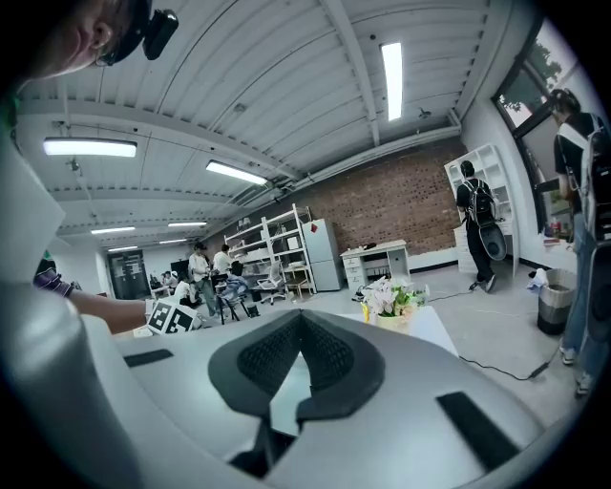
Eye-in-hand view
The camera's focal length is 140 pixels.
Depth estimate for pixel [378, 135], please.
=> 212.5 cm.
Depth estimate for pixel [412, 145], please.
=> 221.1 cm.
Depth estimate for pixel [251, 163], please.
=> 258.7 cm.
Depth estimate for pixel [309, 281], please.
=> 314.7 cm.
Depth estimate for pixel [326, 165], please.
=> 338.6 cm.
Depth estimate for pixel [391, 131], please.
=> 221.5 cm.
